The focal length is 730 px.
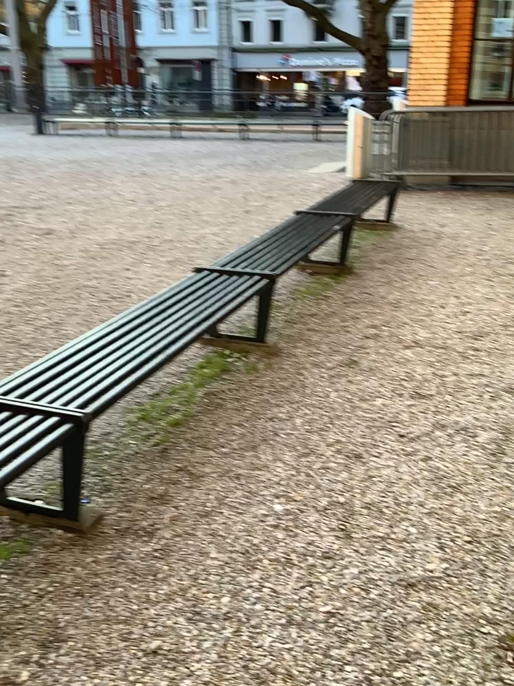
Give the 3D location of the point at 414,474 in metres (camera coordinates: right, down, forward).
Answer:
(0.67, 0.55, 3.07)

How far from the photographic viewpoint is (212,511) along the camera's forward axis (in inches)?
111

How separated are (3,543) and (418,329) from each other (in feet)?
9.87

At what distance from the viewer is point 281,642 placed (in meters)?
2.16

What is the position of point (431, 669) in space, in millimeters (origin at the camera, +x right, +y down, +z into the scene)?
(498, 929, 2067)

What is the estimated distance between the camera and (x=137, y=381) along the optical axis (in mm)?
4022

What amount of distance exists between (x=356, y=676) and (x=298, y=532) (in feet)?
2.32

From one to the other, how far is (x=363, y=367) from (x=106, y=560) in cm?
207

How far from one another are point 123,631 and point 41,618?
28cm

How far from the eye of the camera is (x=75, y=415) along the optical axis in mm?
2677

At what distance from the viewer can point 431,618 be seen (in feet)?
7.43

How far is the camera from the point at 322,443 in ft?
10.9

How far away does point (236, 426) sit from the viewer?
3.51 meters

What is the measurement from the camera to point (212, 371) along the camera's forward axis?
13.6 ft

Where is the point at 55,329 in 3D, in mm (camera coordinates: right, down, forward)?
(-1300, -83, 4692)

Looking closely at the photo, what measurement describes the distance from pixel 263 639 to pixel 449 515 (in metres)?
0.97

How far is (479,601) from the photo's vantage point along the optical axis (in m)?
2.33
